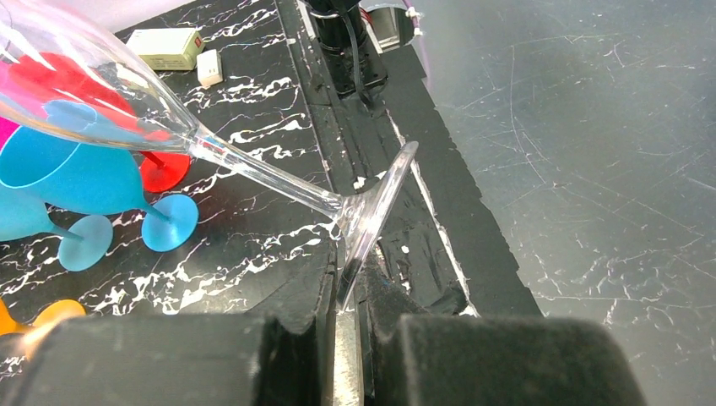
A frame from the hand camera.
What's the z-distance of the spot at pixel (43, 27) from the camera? approx. 0.133 m
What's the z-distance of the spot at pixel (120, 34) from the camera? approx. 0.641 m
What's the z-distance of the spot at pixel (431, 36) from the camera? approx. 0.490 m
